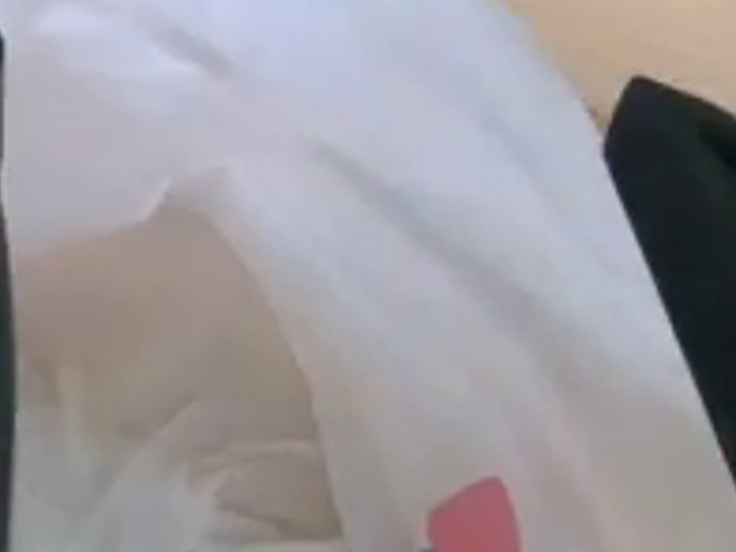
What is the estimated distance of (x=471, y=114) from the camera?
0.661 feet

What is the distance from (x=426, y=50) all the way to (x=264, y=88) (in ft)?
0.085

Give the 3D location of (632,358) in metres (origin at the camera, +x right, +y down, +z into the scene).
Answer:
(0.040, 0.013, 0.212)

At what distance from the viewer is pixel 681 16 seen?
0.405 metres

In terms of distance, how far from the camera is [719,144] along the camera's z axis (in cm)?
12.3

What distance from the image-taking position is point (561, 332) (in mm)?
214

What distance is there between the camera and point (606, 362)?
0.700 feet

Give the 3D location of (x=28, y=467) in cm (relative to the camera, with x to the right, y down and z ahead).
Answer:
(-7.1, 4.1, 25.1)

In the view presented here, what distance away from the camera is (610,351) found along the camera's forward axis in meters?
0.212

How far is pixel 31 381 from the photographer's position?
0.862ft

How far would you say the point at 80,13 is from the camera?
0.634 feet

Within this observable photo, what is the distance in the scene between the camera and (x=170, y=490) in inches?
10.17

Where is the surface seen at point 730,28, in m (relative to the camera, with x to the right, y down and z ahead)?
(0.106, -0.076, 0.402)
